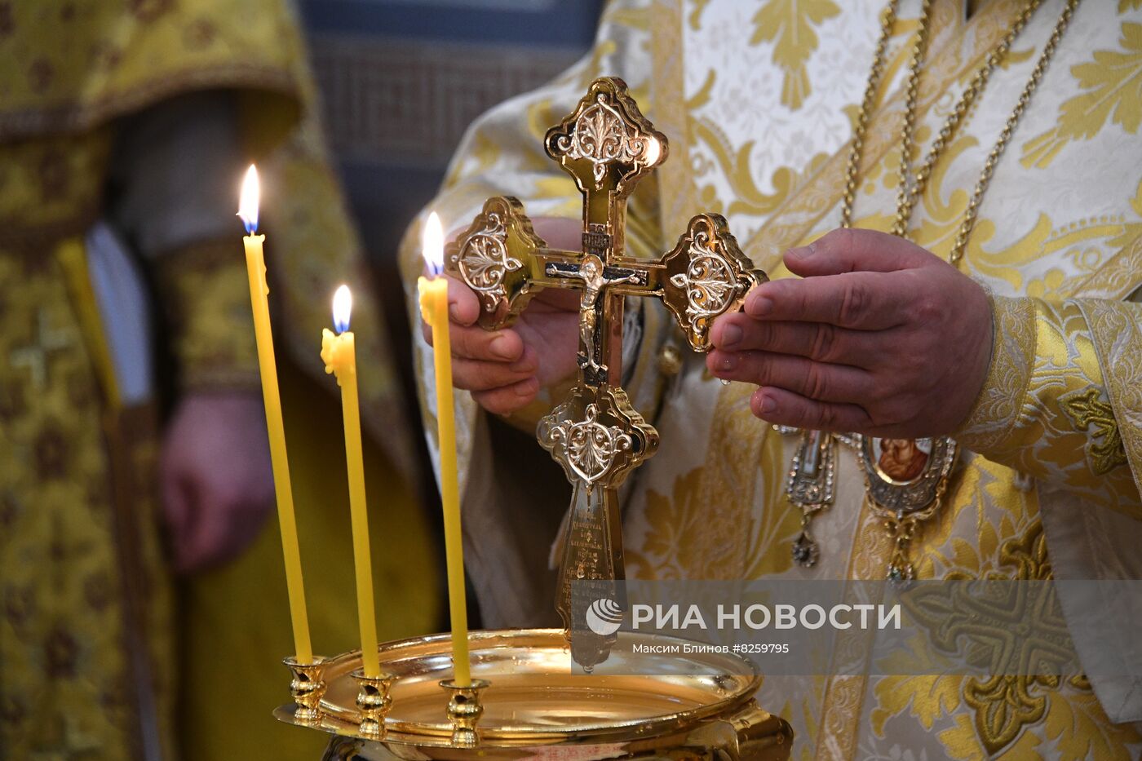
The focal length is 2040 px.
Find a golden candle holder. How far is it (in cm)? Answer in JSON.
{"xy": [548, 701], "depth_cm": 125.8}
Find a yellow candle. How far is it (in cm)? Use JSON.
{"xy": [276, 415], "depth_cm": 115.4}
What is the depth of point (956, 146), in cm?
180.1
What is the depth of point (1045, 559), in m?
1.634
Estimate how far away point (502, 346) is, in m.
1.506
